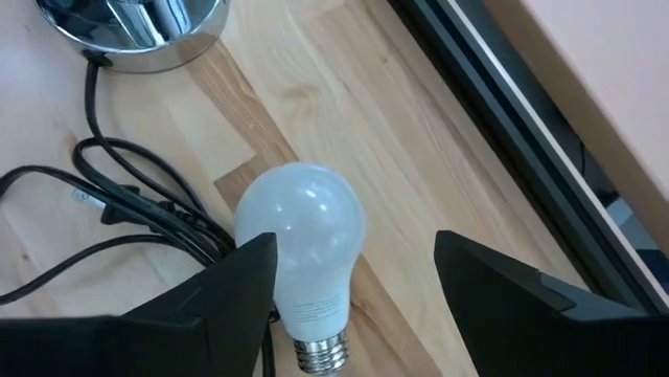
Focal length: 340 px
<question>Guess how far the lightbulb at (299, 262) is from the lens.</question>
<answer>134 mm</answer>
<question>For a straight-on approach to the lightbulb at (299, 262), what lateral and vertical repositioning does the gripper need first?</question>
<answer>left 23 mm / down 19 mm</answer>
